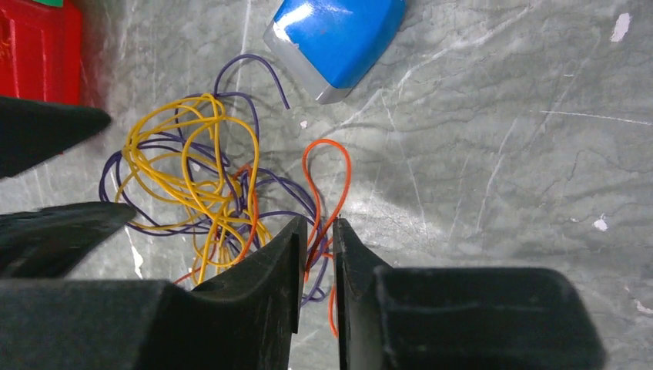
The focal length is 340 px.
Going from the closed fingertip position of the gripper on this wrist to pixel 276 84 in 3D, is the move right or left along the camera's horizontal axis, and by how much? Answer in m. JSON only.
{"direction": "left", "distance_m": 0.024}

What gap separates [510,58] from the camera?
0.402 feet

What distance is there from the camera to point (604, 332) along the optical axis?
0.132m

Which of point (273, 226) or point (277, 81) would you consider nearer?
point (277, 81)

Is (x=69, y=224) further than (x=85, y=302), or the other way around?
(x=69, y=224)

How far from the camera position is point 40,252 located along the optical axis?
14.8 centimetres

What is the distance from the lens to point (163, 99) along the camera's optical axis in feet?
0.746

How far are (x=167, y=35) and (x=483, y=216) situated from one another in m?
0.210

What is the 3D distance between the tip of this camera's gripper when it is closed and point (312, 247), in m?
0.047

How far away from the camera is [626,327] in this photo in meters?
0.128

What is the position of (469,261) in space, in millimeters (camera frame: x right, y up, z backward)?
(63, -36, -152)

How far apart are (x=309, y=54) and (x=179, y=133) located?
0.432 feet

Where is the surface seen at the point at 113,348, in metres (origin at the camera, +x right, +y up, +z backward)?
(-0.020, -0.015, -0.030)

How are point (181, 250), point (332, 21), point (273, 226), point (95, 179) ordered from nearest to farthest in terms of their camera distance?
point (332, 21)
point (273, 226)
point (181, 250)
point (95, 179)

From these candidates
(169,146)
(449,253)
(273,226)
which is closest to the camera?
(449,253)

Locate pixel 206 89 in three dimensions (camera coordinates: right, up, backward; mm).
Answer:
(-77, 58, -205)

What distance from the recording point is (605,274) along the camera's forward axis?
0.415ft

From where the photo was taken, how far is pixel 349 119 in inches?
6.40

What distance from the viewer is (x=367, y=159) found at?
0.163 meters

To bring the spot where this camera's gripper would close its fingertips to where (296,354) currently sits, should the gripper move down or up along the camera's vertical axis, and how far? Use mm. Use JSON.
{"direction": "down", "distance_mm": 101}

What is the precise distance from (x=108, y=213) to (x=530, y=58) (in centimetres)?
19.1

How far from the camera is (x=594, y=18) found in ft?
0.354

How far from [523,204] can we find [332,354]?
0.152m

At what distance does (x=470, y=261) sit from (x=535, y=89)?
0.253ft

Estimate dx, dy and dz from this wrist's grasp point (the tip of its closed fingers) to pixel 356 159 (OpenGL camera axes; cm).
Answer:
(1.8, 3.0, -1.7)

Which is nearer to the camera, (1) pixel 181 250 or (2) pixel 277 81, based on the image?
(2) pixel 277 81

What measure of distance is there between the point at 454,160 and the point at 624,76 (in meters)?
0.061
